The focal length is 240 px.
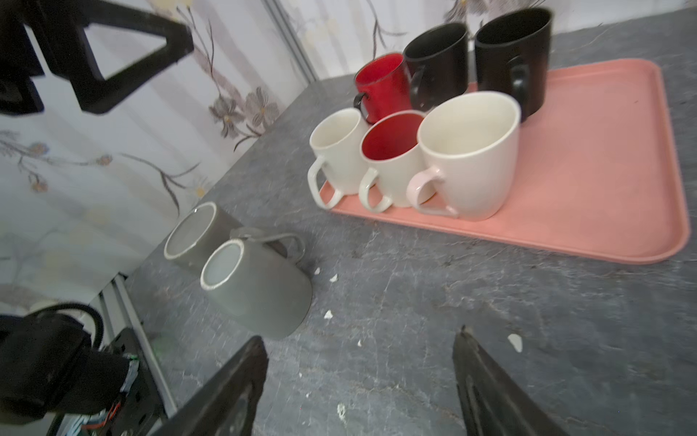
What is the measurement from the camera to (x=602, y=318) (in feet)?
0.60

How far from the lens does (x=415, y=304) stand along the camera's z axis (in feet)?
0.80

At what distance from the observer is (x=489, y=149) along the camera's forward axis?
0.19 meters

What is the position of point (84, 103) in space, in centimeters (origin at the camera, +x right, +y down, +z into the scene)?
(-17.4, -6.3, 15.6)

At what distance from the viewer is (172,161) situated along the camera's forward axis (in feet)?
1.96

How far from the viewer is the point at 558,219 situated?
23.4 centimetres

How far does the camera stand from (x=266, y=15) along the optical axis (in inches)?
27.69

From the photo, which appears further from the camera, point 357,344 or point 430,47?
point 430,47

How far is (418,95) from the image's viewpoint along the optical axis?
0.33 metres

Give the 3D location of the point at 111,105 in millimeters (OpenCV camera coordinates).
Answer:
(-163, -64, 162)

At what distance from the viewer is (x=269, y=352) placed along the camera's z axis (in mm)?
281

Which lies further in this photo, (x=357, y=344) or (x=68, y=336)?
(x=68, y=336)

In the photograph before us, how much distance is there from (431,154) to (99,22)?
23.9cm

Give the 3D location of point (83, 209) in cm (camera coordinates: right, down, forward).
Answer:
(-56.1, 0.0, 50.1)

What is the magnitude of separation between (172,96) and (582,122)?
30.34 inches

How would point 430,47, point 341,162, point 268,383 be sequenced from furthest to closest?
point 430,47 → point 341,162 → point 268,383

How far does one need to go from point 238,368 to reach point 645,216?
309 millimetres

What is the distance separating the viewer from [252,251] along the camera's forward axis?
24.8 centimetres

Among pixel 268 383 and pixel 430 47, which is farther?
pixel 430 47

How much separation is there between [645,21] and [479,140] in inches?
13.66

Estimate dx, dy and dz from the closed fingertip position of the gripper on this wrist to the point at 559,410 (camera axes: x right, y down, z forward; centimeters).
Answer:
(13.6, 7.6, 7.0)

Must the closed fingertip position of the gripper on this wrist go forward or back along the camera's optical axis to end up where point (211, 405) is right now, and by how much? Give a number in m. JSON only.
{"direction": "back", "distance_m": 0.028}

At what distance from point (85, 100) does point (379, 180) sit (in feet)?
0.79

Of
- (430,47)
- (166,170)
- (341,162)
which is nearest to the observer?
(341,162)

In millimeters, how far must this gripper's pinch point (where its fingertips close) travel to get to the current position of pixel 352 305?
186

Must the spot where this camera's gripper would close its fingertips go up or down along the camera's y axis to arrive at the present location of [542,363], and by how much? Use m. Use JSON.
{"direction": "down", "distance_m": 0.056}

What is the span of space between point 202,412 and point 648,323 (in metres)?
0.27
